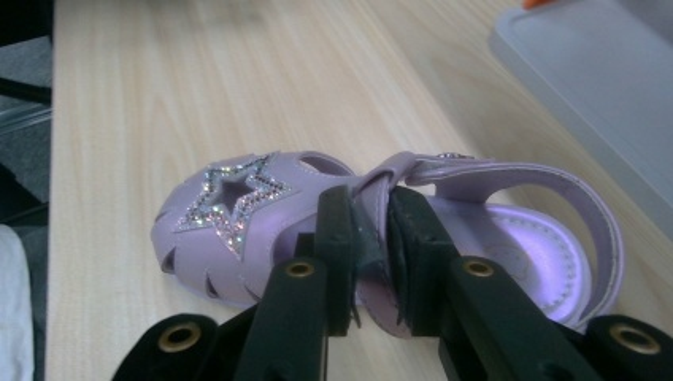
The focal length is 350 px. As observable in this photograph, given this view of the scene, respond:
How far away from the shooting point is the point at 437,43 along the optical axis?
0.233 metres

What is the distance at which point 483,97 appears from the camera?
20.7cm

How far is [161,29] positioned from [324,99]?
0.482 feet

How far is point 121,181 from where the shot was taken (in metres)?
0.192

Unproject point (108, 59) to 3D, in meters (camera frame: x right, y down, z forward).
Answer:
(-0.162, -0.093, 0.244)

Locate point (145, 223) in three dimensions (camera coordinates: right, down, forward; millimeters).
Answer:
(-99, 17, 178)

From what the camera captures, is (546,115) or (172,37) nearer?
(546,115)

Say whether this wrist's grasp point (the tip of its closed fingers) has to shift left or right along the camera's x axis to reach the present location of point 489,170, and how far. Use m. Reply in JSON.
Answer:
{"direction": "right", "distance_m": 0.048}

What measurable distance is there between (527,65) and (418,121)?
77 mm

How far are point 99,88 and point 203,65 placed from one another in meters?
0.071

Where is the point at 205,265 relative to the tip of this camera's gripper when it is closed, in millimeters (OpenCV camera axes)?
(-56, 21, 13)

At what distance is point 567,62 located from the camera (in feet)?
0.677

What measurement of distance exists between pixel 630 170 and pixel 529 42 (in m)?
0.098

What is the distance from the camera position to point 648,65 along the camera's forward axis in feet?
0.665

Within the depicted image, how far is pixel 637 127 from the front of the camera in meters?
0.182

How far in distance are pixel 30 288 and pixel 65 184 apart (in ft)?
0.408

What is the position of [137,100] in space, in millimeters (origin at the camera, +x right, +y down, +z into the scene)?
(-128, -58, 222)

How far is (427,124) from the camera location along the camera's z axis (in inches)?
7.84

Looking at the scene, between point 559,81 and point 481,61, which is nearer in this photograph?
point 559,81

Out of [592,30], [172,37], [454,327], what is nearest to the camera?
[454,327]

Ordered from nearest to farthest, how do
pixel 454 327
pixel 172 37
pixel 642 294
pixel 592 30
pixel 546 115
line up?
pixel 454 327, pixel 642 294, pixel 546 115, pixel 592 30, pixel 172 37

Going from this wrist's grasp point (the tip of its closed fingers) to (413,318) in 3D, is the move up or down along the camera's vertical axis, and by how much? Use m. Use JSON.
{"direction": "down", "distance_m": 0.022}

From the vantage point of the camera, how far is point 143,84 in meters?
0.229

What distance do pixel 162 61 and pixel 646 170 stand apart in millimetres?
294

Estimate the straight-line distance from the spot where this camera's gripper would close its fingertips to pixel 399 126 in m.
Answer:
0.102

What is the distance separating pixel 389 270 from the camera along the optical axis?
8.5cm

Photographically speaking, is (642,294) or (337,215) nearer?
(337,215)
